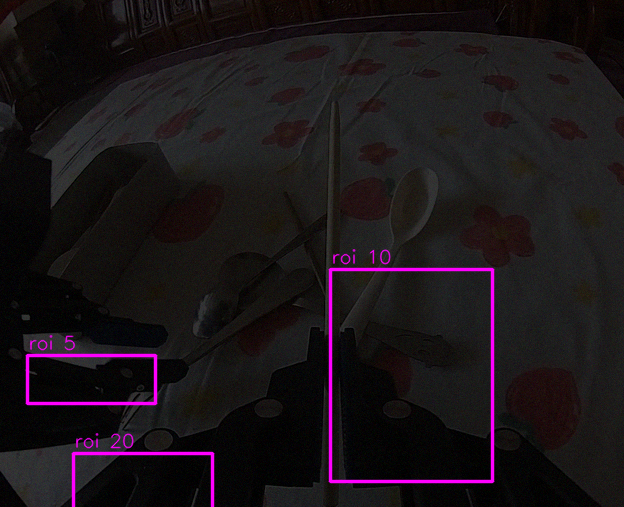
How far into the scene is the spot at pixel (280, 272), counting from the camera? Around 9.7 inches.
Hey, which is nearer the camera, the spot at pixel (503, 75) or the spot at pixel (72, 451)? The spot at pixel (72, 451).
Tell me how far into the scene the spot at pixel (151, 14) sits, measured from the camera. Around 49.5 inches.
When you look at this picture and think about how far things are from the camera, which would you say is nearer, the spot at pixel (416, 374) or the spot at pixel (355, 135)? The spot at pixel (416, 374).
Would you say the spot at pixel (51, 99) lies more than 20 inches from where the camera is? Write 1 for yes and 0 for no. 1
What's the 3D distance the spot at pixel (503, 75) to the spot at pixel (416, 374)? Around 15.8 inches.
